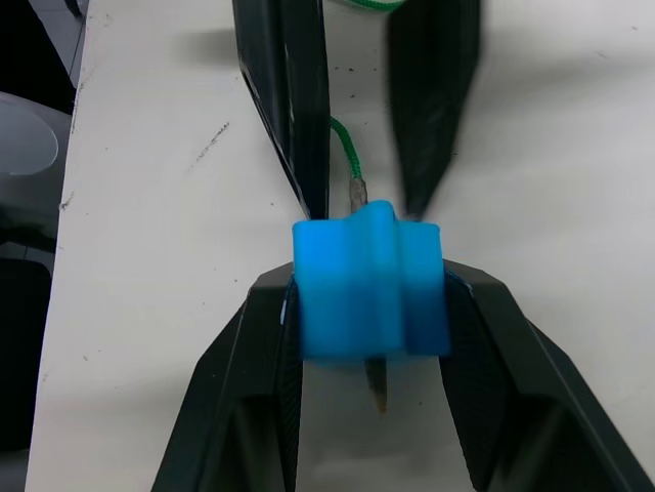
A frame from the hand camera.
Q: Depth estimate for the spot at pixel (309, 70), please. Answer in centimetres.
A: 8.1 centimetres
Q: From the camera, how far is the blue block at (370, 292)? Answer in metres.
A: 0.074 metres
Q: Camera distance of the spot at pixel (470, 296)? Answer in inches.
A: 2.8 inches
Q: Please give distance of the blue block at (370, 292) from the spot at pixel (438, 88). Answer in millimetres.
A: 49 millimetres
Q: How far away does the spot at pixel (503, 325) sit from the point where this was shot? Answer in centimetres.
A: 6.6 centimetres
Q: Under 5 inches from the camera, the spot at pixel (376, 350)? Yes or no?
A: Yes
